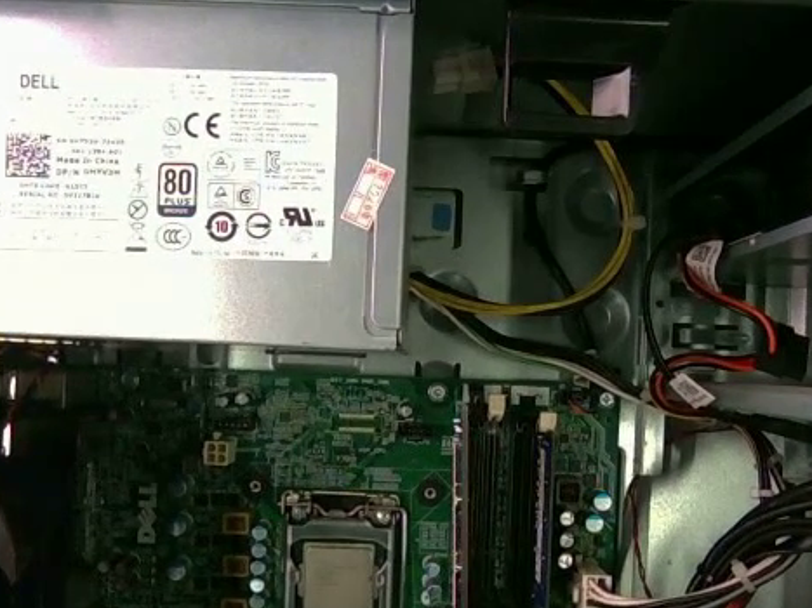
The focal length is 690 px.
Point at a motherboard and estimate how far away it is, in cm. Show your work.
Location: (277, 522)
Opposite edges: (83, 563), (576, 576)
Apparent size = sqrt((576 - 83)^2 + (576 - 563)^2) = 493 px
Real size ≈ 21.0 cm
Distance from the camera = focal length * real size / apparent size = 690 * 21.0 / 493 = 29.4 cm
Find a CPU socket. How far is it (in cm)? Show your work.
Location: (339, 556)
Opposite edges: (287, 581), (393, 581)
Apparent size = 393 - 287 = 106 px
Real size ≈ 4.5 cm
Distance from the camera = focal length * real size / apparent size = 690 * 4.5 / 106 = 29.3 cm
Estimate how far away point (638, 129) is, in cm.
27.8
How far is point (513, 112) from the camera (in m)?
0.158
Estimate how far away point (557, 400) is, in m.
0.296
